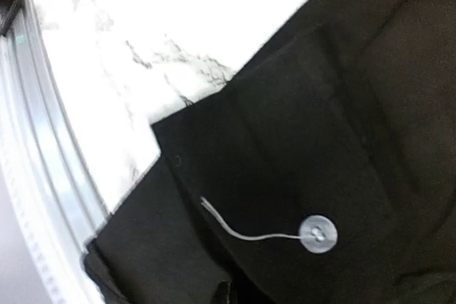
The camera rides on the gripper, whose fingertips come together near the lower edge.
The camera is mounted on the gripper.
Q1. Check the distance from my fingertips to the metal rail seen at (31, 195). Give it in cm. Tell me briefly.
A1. Roughly 21.7 cm.

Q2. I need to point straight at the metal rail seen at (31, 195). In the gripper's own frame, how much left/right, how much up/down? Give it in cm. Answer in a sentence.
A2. It's 18.1 cm left and 4.7 cm down.

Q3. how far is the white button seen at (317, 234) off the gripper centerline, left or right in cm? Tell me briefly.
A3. Roughly 2.7 cm right.

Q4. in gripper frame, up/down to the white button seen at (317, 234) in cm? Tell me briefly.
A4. Around 0.5 cm up, I think.

